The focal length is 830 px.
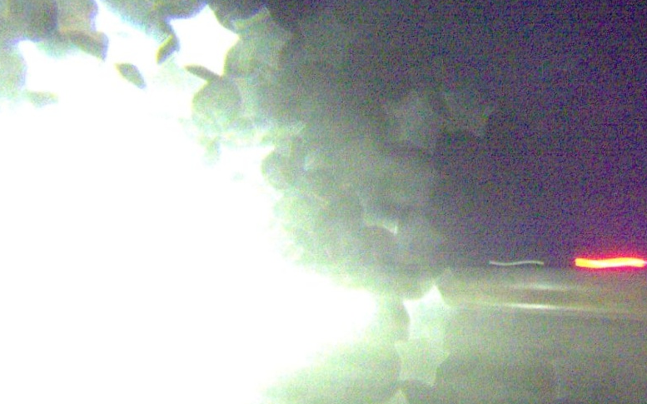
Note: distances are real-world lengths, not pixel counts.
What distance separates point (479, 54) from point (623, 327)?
1179cm

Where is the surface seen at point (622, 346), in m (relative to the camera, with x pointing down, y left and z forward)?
(1.81, -3.83, 10.16)

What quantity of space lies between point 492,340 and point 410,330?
7.06 feet

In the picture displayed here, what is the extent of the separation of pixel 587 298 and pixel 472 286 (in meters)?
3.00

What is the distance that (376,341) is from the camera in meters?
11.8

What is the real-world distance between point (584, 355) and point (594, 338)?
1.69 meters

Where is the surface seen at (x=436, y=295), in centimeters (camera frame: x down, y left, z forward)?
(205, -259, 1847)

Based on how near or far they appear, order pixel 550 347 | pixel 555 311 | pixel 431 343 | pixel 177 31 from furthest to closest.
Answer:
pixel 555 311, pixel 431 343, pixel 550 347, pixel 177 31

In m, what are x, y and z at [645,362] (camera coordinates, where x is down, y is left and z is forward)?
(1.79, -3.68, 8.99)

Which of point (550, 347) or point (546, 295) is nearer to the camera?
point (550, 347)

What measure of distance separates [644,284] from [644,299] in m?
0.27

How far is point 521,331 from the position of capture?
12.3 m

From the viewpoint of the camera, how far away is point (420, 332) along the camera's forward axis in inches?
495

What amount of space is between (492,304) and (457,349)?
677 cm

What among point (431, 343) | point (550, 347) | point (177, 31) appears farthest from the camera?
point (431, 343)

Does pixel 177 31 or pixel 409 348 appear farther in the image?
pixel 409 348

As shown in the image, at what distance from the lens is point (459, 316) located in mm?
15231

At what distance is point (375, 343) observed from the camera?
38.3ft

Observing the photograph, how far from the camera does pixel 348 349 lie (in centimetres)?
1113

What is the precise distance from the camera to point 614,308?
14.8 meters

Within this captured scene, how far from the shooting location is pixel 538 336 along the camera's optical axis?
11774mm

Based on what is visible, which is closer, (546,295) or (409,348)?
(409,348)

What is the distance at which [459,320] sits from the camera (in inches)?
583
